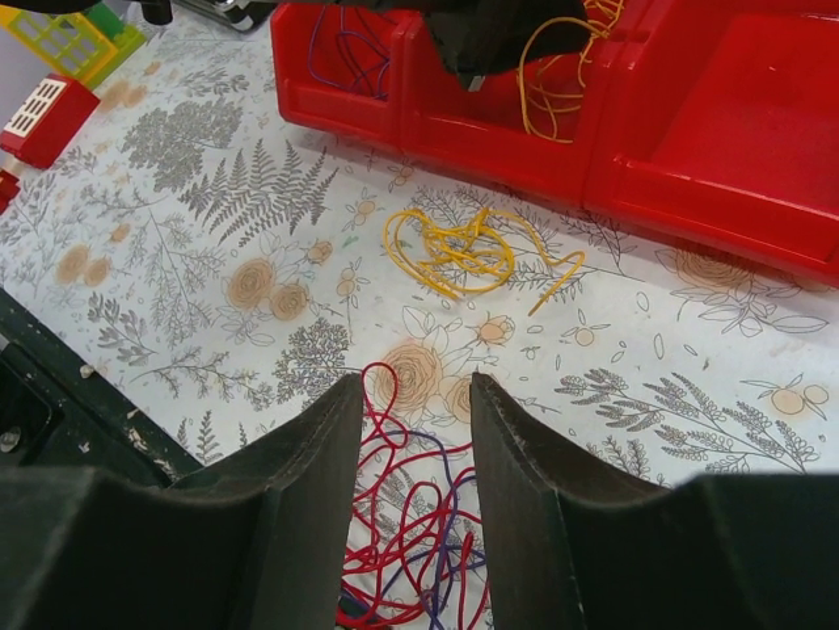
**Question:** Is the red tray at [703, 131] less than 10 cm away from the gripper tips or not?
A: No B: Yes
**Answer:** A

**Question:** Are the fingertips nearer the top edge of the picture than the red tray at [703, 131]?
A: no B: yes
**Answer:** A

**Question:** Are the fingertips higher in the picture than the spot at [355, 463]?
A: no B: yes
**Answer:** B

